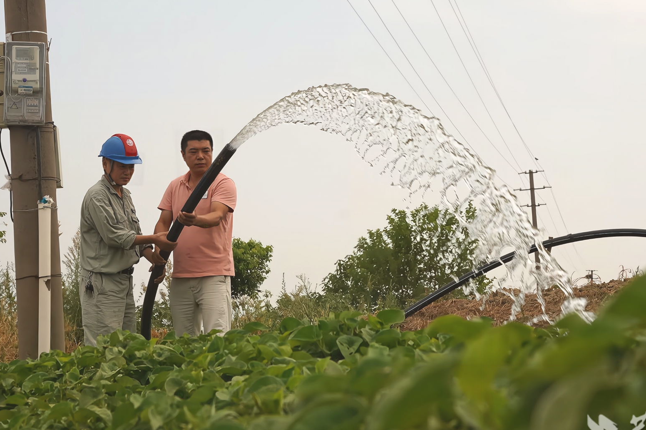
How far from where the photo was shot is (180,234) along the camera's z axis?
5.45 meters

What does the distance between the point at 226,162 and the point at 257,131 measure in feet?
1.37

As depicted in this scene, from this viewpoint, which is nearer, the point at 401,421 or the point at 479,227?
the point at 401,421

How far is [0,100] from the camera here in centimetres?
546

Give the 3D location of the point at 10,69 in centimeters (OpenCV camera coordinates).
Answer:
(-255, -119, 542)

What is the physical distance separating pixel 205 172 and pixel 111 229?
90 centimetres

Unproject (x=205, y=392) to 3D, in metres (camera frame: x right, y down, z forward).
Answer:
(-0.19, 0.29, 1.04)

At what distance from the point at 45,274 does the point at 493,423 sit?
5459 millimetres

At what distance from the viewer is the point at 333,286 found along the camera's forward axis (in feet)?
32.1

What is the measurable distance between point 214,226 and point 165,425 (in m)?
4.49

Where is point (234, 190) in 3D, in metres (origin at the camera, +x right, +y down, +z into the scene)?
(-0.75, -0.21, 5.52)

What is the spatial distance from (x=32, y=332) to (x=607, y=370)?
561cm

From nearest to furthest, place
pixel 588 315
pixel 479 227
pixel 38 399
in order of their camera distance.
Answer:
pixel 38 399 < pixel 588 315 < pixel 479 227

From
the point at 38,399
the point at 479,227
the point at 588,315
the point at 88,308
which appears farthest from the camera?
the point at 88,308

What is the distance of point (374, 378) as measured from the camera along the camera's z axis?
61 centimetres

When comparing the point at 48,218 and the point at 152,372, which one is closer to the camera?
the point at 152,372

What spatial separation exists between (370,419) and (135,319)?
5557 millimetres

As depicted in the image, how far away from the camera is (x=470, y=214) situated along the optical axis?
934 centimetres

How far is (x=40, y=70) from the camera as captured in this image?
5.46 meters

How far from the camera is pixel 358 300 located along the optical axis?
356 inches

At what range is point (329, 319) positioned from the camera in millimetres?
1660

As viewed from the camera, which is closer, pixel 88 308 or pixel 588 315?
pixel 588 315

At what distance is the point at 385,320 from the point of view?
1.67 metres
